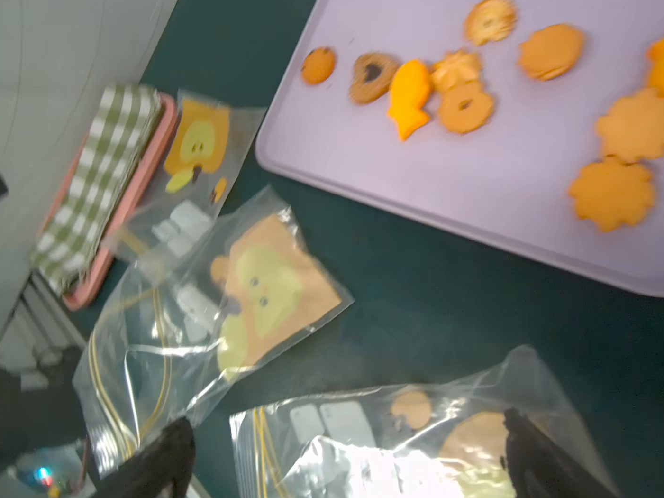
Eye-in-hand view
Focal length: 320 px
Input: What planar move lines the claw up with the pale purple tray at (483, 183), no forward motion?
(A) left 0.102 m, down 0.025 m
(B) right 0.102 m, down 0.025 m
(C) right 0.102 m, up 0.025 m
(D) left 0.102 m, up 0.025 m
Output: C
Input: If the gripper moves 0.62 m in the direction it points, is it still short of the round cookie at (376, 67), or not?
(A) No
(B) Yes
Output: A
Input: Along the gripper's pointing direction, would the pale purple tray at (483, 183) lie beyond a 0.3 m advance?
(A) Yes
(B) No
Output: B
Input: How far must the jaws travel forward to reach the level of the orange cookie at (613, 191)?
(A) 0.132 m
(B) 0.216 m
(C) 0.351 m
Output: A
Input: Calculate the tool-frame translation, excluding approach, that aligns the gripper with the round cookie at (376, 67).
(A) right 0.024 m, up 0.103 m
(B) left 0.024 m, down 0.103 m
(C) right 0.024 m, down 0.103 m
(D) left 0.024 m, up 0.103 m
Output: A
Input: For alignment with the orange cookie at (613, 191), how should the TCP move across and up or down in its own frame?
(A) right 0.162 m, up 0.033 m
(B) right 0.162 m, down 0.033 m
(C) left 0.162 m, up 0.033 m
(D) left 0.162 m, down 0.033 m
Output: A
